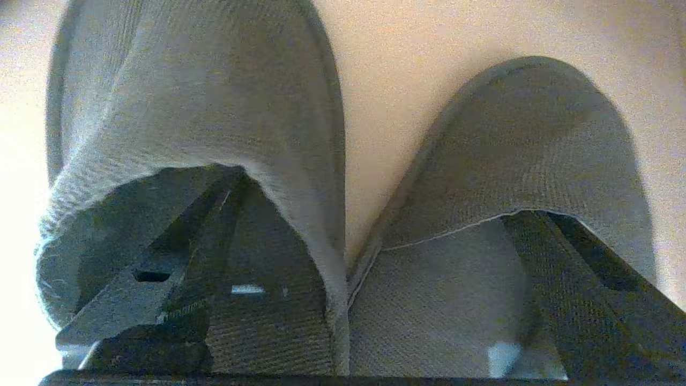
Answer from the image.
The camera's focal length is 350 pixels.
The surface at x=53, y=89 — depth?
Its depth is about 128 millimeters.
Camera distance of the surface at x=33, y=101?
It's about 128 millimeters away.
